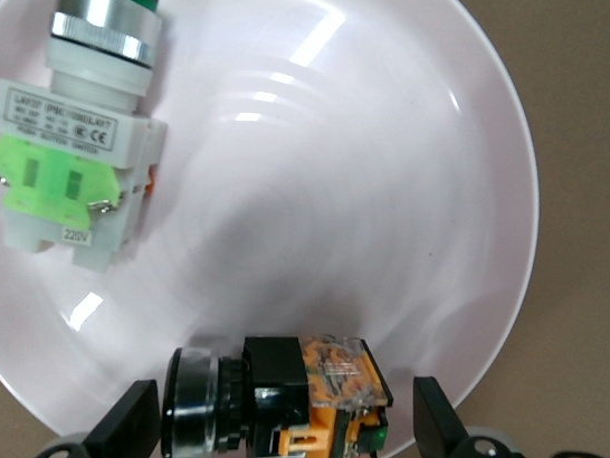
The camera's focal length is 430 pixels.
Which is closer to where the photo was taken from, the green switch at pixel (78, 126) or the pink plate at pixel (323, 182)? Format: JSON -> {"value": "green switch"}
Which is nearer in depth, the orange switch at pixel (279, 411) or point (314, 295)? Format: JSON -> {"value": "orange switch at pixel (279, 411)"}
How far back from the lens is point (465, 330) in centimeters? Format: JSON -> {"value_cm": 15}
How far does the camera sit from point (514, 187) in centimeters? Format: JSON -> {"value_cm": 14}
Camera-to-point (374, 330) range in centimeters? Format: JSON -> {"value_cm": 16}
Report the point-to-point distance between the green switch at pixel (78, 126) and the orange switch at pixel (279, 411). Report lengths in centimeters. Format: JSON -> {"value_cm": 10}
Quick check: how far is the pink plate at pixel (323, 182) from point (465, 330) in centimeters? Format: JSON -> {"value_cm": 7}
